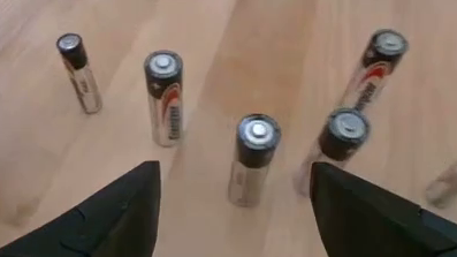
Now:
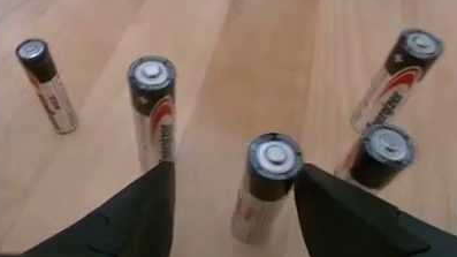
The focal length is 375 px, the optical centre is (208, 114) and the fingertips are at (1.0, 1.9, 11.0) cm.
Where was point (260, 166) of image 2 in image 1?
[246, 138]
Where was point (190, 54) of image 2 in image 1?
[198, 47]
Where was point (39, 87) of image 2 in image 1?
[73, 73]
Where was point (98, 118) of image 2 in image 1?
[119, 100]
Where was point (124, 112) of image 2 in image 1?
[141, 95]
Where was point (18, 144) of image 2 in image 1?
[53, 121]
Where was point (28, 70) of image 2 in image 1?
[65, 59]
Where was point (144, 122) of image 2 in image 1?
[156, 104]
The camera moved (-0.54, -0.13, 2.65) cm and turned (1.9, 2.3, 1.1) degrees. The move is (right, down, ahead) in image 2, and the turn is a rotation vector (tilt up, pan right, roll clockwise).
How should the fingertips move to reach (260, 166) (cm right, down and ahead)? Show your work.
Match in image 1: (246, 138)
Lens distortion: small
With the camera's turn undone = (246, 138) rotated by (-1.9, -2.3, -1.1) degrees = (231, 150)
Shift in x = 231 - 260 = -29 px
Pixels from centre = 231 - 208 = 23 px
Depth = (focal length * move right - pixels from centre * move ahead) / shift = (375 * (-0.54) - 23 * 2.65) / (-29) = (-202.5 - 60.95) / (-29) = -263.45 / (-29) = 9.1 cm
Right of the camera = (x - centre x) * depth / focal length = (260 - 208) * 9.1 / 375 = 1.3 cm
Down from the camera = (y - centre y) * depth / focal length = (166 - 114) * 9.1 / 375 = 1.3 cm
From the fingertips = (right, down, depth) - fingertips = (1.3, 1.3, 9.1) - (1.0, 1.9, 11.0) = (0.3, -0.6, -1.9) cm
Between the fingers? maybe
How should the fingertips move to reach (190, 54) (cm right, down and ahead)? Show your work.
Match in image 1: (198, 47)
Lens distortion: small
With the camera's turn undone = (198, 47) rotated by (-1.9, -2.3, -1.1) degrees = (182, 60)
Shift in x = 182 - 190 = -8 px, too small to triangulate
Depth ~ 18.1 cm
Right of the camera = (x - centre x) * depth / focal length = (190 - 208) * 18.1 / 375 = -0.9 cm
Down from the camera = (y - centre y) * depth / focal length = (54 - 114) * 18.1 / 375 = -2.9 cm
From the fingertips = (right, down, depth) - fingertips = (-0.9, -2.9, 18.1) - (1.0, 1.9, 11.0) = (-1.9, -4.8, 7.1) cm
Between the fingers? no
